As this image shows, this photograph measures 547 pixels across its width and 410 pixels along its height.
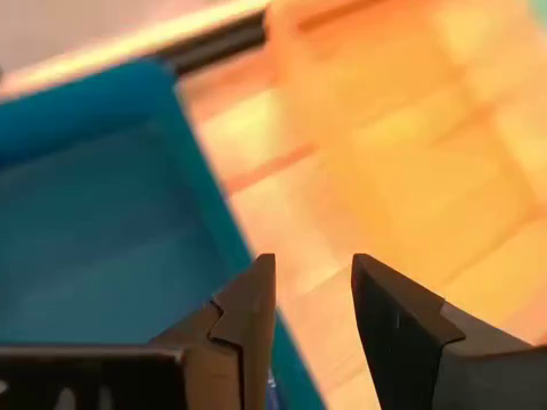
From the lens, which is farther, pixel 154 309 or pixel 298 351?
pixel 154 309

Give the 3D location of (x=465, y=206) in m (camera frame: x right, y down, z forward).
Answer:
(0.164, 0.002, 0.308)

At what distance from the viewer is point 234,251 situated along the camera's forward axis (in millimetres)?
247

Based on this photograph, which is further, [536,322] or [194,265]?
[536,322]

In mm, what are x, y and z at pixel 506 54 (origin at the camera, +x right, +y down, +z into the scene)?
(225, -146, 346)

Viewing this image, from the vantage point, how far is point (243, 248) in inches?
8.68

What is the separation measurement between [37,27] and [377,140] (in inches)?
10.62

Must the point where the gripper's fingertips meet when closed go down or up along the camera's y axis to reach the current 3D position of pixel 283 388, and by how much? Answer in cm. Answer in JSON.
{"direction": "down", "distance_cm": 10.6}

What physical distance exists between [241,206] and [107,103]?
0.360 feet

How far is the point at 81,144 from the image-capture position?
0.851 ft

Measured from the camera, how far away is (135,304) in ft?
0.806

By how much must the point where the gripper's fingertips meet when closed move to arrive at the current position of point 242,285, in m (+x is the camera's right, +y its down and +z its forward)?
(-0.021, -0.002, -0.026)

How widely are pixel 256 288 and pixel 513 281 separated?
308 millimetres

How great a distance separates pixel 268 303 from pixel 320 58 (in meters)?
0.271

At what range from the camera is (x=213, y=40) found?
28.0 centimetres

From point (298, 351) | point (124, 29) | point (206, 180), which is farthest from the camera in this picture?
point (124, 29)

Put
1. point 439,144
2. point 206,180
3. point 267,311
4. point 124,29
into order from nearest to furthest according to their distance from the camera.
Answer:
point 267,311 < point 206,180 < point 124,29 < point 439,144

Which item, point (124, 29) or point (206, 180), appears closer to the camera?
point (206, 180)

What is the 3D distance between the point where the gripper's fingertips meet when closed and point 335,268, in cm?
17.4

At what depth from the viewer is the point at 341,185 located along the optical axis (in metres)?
0.290

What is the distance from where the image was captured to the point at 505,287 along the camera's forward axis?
30.1cm

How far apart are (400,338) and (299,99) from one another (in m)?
0.250

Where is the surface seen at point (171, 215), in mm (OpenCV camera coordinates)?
(-71, 8, 261)

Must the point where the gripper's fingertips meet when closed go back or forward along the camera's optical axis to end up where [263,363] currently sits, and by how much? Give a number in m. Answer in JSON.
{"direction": "back", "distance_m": 0.032}

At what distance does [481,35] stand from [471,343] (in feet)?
1.234

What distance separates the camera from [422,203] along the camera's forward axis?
0.301 metres

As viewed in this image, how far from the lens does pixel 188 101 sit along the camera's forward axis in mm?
280
